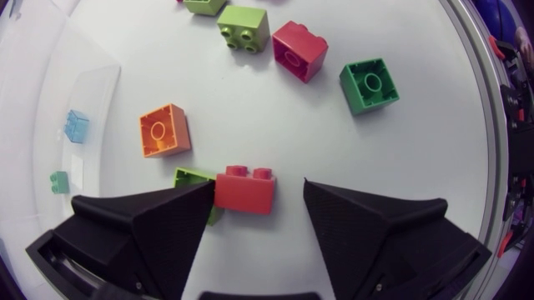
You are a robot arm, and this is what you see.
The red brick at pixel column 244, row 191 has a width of thirty-one millimetres.
